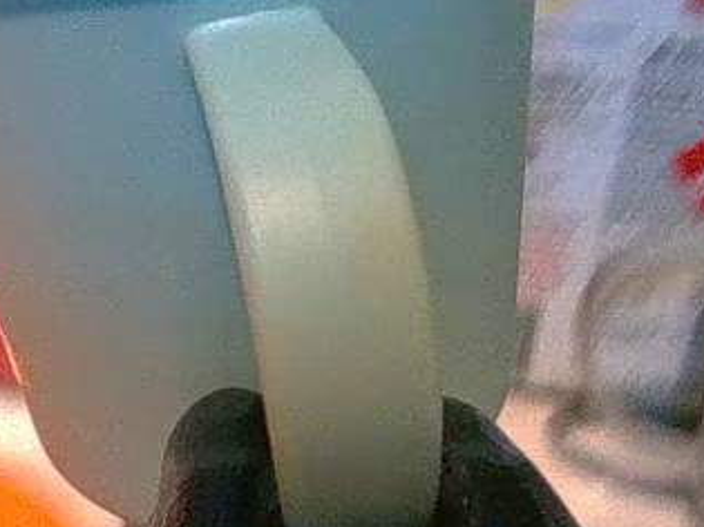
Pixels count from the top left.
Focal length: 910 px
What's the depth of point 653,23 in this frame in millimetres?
About 221 millimetres from the camera.
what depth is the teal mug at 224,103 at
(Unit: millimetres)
The camera is 76 millimetres from the teal mug at 224,103.
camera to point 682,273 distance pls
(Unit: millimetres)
Somewhere near 242 millimetres.
